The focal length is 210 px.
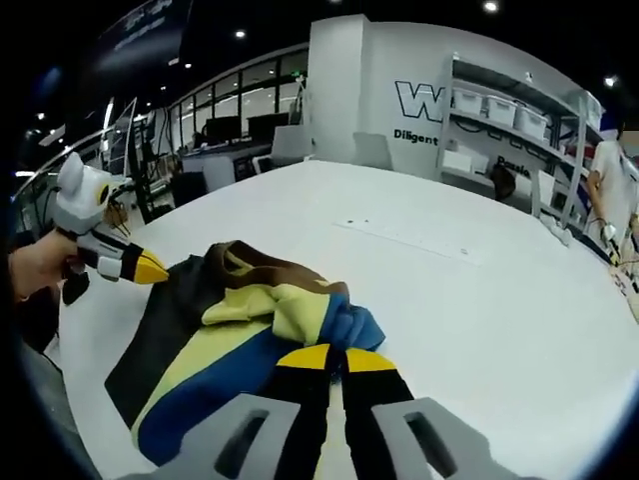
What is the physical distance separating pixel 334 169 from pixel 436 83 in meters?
2.122

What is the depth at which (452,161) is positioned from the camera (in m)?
1.553

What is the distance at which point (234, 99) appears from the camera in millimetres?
3217

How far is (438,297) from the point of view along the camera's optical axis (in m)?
0.246

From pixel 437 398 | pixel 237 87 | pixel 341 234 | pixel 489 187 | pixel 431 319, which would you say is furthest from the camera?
pixel 237 87

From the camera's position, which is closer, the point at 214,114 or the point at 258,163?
the point at 258,163

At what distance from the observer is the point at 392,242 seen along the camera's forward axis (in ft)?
1.173

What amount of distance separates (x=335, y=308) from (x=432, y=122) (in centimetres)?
259.6

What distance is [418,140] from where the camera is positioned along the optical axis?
208.3 centimetres

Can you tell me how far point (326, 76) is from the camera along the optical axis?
186.0cm

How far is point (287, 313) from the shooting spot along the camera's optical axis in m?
0.155

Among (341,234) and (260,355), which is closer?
(260,355)

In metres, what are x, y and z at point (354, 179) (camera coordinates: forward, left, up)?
(0.718, -0.085, 0.251)

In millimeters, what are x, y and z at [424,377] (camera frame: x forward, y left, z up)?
(157, -88, -119)

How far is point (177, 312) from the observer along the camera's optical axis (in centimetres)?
17.7

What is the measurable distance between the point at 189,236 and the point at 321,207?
0.992ft

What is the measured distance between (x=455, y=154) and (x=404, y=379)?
197.8 cm
